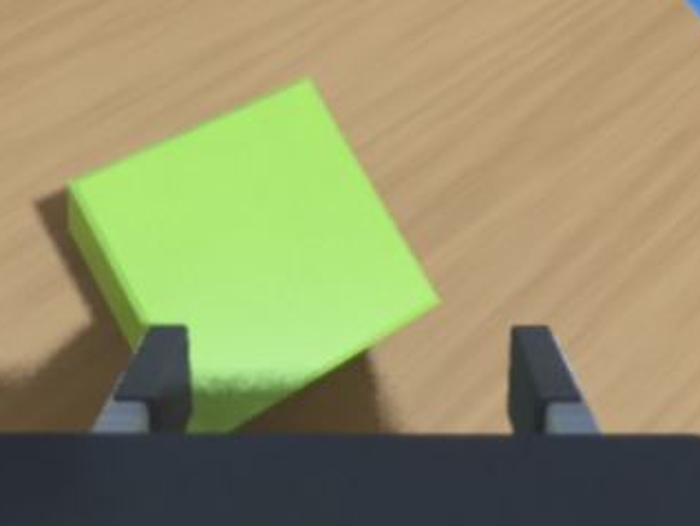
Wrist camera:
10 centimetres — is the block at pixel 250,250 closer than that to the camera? No
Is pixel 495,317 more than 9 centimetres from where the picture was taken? Yes
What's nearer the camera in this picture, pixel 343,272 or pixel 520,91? Pixel 343,272
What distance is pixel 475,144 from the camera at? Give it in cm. 20.8 centimetres
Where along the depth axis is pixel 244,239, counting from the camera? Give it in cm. 15.4 centimetres
